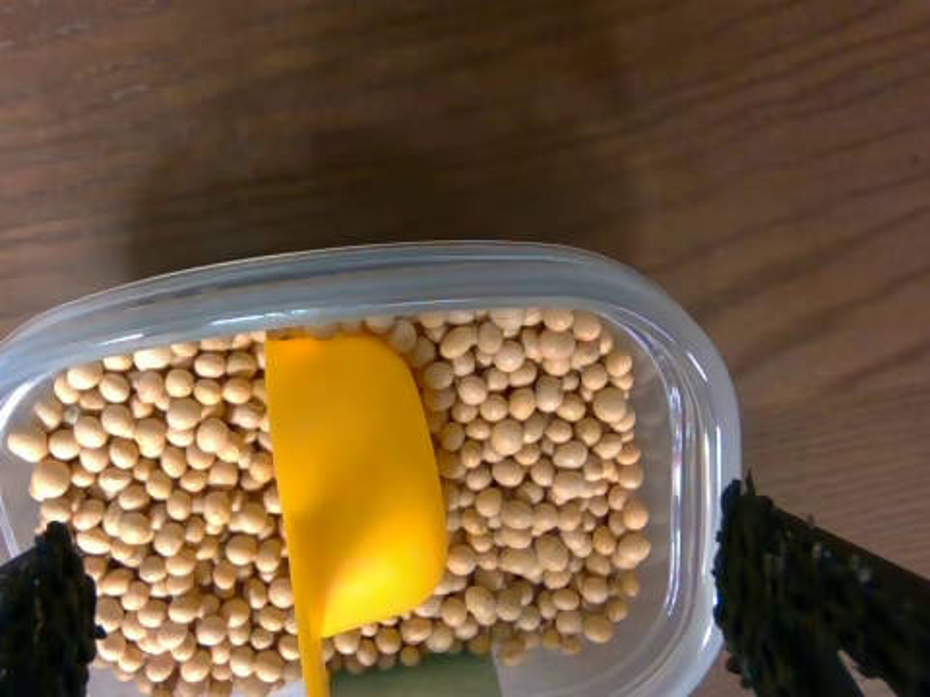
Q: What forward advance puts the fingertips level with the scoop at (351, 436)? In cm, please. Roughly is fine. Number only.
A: 4
